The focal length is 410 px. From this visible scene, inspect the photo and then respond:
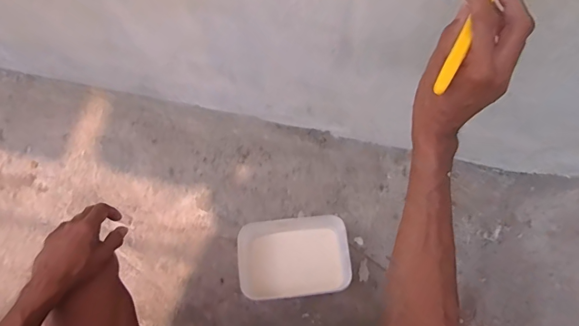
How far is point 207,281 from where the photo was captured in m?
0.798

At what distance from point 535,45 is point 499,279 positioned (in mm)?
472

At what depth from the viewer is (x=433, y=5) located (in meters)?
0.512

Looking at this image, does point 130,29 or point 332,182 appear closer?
point 130,29

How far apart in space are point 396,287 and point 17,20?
0.841 metres

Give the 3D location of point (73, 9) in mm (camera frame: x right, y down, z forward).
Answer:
(-366, -259, 709)

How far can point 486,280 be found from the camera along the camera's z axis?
2.591 feet

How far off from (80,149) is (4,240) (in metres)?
0.241

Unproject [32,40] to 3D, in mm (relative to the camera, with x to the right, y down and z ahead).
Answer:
(-513, -243, 830)

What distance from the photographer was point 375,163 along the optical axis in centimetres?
86.6

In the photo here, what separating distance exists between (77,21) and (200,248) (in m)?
0.474

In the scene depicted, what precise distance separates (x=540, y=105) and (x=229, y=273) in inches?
24.39

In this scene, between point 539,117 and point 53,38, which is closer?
point 539,117

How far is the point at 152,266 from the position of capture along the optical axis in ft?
2.672

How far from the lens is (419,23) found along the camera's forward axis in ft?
1.780

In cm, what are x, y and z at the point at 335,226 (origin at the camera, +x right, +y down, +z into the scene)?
(8.5, 11.9, 74.4)

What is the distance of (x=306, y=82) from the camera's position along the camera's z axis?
0.735m

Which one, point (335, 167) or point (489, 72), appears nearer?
point (489, 72)

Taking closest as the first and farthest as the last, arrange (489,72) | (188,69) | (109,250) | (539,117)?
(489,72) → (109,250) → (539,117) → (188,69)

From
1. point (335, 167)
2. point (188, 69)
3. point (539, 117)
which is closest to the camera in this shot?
point (539, 117)

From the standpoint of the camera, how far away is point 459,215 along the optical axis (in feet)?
2.741

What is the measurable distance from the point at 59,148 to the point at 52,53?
0.206 meters

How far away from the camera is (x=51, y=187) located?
0.883 meters
